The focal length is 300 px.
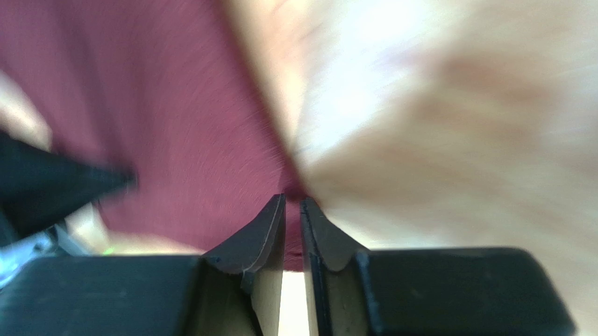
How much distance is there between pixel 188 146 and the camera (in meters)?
0.184

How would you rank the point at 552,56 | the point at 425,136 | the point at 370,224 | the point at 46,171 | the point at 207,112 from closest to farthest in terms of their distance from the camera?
the point at 552,56 → the point at 425,136 → the point at 370,224 → the point at 207,112 → the point at 46,171

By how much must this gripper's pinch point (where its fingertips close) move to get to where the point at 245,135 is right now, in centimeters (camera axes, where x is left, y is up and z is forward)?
(2.5, 3.3, 0.6)

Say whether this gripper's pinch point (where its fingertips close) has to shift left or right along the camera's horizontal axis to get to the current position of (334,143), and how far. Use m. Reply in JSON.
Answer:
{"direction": "right", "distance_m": 0.018}

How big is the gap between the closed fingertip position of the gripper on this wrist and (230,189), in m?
0.049

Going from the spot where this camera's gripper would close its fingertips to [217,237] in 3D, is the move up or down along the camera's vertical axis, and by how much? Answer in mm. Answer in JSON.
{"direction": "down", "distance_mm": 32}

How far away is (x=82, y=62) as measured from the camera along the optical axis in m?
0.206

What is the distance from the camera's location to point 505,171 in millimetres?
102

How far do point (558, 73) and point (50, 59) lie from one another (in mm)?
303

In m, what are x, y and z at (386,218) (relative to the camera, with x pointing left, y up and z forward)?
(-0.041, -0.023, 0.135)

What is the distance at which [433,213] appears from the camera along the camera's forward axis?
123 millimetres

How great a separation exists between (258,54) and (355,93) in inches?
1.87

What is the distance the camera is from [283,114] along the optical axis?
0.459 feet

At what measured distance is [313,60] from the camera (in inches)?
4.77

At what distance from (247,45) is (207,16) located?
0.081 ft

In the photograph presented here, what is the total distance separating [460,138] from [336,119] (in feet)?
0.156

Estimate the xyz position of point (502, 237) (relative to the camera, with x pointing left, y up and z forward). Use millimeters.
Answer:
(-78, -26, 112)

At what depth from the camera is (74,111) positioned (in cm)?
24.3

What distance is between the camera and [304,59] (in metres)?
0.123

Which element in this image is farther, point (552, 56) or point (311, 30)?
point (311, 30)

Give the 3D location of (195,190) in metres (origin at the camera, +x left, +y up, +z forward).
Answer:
(0.066, -0.016, 0.200)

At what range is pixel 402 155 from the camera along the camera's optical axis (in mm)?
119

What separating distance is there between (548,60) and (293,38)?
8.4cm

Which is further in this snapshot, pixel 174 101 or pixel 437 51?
pixel 174 101

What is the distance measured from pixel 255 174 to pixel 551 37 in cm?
12.9

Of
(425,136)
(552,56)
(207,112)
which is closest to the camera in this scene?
(552,56)
